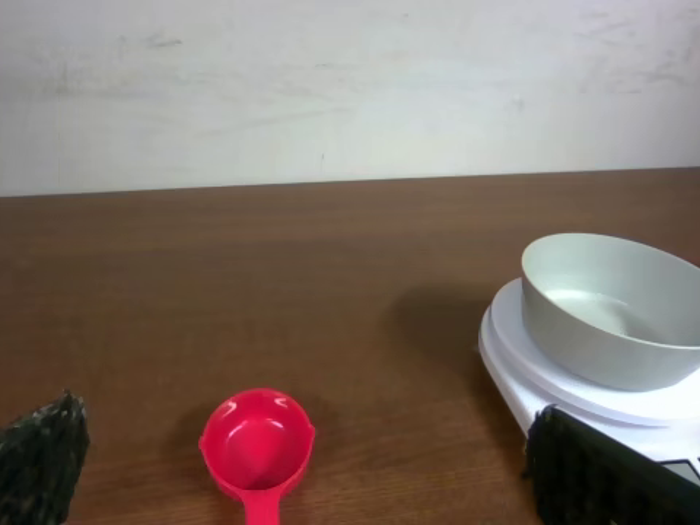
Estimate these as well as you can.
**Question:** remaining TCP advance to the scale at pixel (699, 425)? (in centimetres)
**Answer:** 13.3 centimetres

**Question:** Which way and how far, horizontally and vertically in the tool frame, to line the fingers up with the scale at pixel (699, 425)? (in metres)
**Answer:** Right: 0.223 metres; down: 0.132 metres

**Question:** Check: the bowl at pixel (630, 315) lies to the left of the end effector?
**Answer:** No

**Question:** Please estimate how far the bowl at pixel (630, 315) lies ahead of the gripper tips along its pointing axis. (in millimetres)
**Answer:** 206 millimetres

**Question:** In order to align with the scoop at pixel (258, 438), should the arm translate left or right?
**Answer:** Left

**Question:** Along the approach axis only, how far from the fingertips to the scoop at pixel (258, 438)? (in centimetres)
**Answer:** 13.0 centimetres

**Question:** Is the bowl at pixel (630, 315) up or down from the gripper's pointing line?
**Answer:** Down

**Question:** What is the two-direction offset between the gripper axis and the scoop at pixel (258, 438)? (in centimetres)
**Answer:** Left: 3.2 centimetres; down: 13.8 centimetres

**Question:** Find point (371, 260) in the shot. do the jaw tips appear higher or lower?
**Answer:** Lower

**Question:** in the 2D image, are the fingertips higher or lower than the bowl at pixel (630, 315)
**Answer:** Lower

